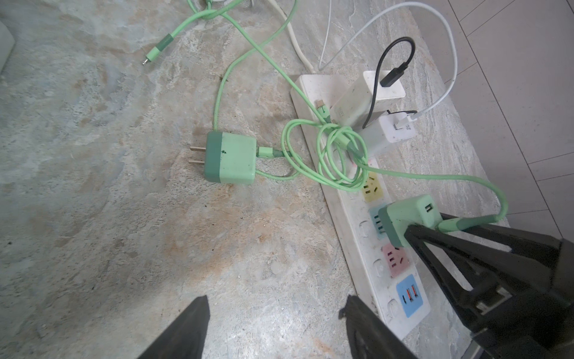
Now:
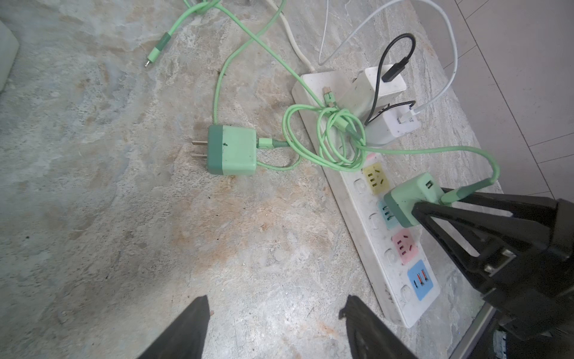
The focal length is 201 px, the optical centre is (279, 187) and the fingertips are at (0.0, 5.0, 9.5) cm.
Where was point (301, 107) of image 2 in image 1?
[302, 122]
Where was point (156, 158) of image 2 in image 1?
[152, 163]
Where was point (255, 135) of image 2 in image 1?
[256, 143]
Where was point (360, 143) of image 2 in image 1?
[361, 161]
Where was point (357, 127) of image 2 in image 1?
[359, 145]
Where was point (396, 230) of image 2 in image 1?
[387, 241]
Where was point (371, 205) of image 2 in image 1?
[362, 212]
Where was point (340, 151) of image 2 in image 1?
[339, 167]
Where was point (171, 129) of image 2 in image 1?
[169, 134]
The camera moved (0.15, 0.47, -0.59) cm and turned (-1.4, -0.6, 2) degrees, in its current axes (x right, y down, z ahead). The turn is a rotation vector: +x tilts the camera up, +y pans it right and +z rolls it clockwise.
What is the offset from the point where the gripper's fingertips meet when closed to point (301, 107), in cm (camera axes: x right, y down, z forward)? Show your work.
Match in image 1: (302, 122)
Lens distortion: small
Corrected for the turn = (302, 122) rotated by (1.4, 0.6, -2) degrees = (302, 116)
Parallax in y = 116 − 107 = 9 px, too small to triangulate
Depth by eye ≈ 23.4 cm
Right of the camera ≈ 2.7 cm
Down from the camera ≈ -8.7 cm
Offset = (right, down, depth) − fingertips = (2.7, -8.7, 23.4) − (0.0, 5.0, 9.5) = (2.7, -13.7, 13.9) cm
Between the fingers? no
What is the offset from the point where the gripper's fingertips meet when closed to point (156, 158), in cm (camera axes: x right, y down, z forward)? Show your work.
Match in image 1: (152, 163)
Lens distortion: small
Corrected for the turn = (152, 163) rotated by (1.4, 0.6, -2) degrees = (154, 163)
Parallax in y = 163 − 158 = 5 px, too small to triangulate
Depth by eye ≈ 18.5 cm
Right of the camera ≈ -11.3 cm
Down from the camera ≈ -2.5 cm
Offset = (right, down, depth) − fingertips = (-11.3, -2.5, 18.5) − (0.0, 5.0, 9.5) = (-11.3, -7.5, 9.0) cm
Between the fingers? no
